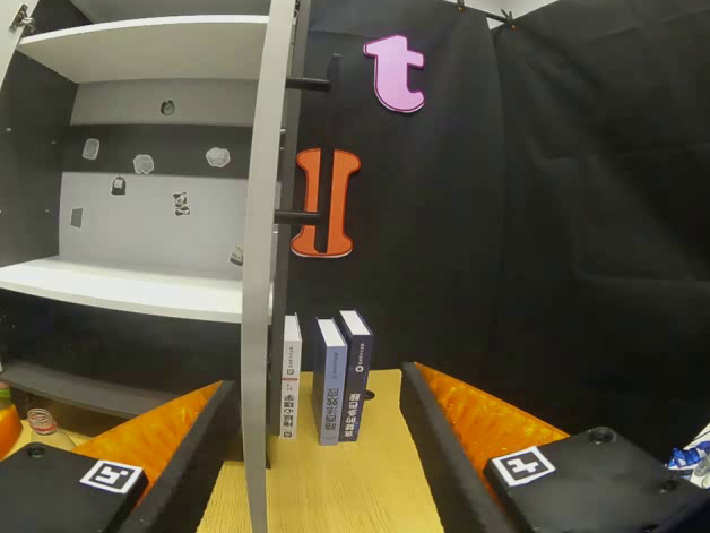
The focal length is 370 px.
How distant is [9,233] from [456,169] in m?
1.118

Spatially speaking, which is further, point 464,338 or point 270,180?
point 464,338

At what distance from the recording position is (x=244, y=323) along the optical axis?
7.88 inches

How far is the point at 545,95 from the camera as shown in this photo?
87.8 centimetres

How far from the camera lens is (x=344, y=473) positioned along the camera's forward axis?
0.558 metres

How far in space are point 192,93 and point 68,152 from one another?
1.055 feet

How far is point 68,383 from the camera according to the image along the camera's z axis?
1.507 feet

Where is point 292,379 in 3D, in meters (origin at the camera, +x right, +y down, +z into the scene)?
(-0.107, 0.234, 0.617)

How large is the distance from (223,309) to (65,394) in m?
0.367

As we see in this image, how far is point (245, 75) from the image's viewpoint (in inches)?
23.64

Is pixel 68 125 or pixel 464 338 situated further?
pixel 464 338

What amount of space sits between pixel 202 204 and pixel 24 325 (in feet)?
1.609

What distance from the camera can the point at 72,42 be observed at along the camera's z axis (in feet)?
1.123

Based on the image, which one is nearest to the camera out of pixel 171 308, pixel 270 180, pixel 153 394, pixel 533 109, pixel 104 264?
pixel 270 180

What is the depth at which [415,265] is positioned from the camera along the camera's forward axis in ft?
3.323

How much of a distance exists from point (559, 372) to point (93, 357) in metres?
1.155

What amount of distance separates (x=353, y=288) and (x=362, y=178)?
1.108 feet

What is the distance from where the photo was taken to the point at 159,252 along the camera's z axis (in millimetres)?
661

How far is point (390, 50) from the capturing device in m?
0.903

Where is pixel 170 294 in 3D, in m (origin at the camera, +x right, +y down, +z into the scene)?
(-0.264, 0.053, 0.473)

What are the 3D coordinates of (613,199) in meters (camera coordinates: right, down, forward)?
(0.688, -0.166, 0.754)

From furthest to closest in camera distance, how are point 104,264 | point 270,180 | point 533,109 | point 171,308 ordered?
point 533,109 → point 104,264 → point 171,308 → point 270,180

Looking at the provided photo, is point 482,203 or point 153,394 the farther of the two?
point 482,203
